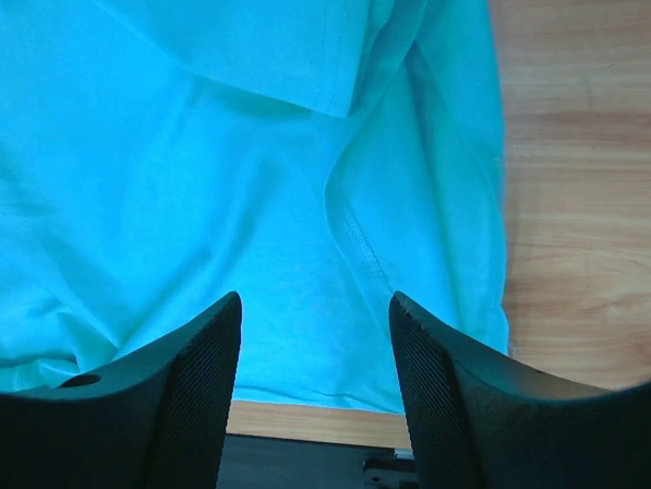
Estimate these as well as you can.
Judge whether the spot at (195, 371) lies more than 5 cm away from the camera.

Yes

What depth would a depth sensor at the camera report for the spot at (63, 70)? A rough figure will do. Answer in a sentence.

That's 21 cm.

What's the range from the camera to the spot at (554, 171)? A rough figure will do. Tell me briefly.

Maybe 20 cm.

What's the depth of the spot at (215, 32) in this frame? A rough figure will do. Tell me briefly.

Looks like 18 cm.

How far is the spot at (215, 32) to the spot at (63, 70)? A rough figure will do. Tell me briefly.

Roughly 9 cm.

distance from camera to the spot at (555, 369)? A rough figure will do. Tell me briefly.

Depth: 27 cm.

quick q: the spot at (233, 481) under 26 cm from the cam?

No

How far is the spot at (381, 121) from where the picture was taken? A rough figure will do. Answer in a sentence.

It's roughly 20 cm from the lens.

